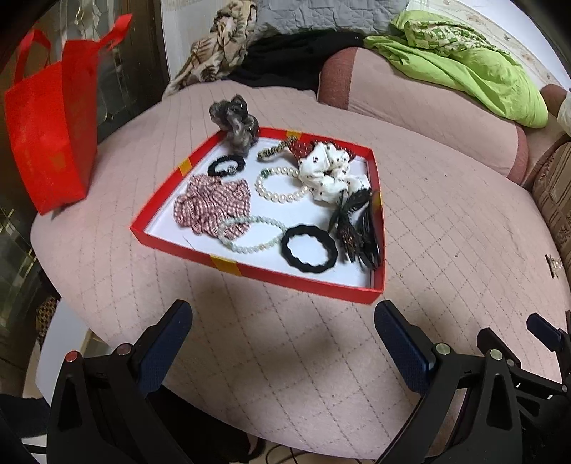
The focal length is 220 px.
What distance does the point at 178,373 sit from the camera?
0.494 ft

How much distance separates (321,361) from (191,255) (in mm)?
156

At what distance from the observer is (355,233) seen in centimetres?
20.0

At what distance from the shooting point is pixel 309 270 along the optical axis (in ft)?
0.675

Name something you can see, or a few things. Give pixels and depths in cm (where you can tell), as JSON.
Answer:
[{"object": "red bag", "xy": [50, 136]}, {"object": "pink quilted bed", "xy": [446, 232], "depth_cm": 26.2}, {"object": "black hair tie", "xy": [309, 249]}]

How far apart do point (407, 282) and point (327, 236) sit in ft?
0.342

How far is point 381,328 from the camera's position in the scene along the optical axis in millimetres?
95

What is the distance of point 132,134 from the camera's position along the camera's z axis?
434 mm

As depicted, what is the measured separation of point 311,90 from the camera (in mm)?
613

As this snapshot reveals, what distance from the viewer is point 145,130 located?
1.441 ft

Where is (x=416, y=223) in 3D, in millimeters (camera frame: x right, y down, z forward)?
(186, -21, 268)

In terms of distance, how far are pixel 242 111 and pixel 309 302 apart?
276mm

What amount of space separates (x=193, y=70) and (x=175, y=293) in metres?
0.847

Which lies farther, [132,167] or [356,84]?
[356,84]

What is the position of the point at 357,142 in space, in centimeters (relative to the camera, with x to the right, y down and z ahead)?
(14.9, -19.4, 39.7)

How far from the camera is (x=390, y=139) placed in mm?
428

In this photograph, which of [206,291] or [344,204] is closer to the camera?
[206,291]

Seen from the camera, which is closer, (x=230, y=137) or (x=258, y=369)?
(x=258, y=369)
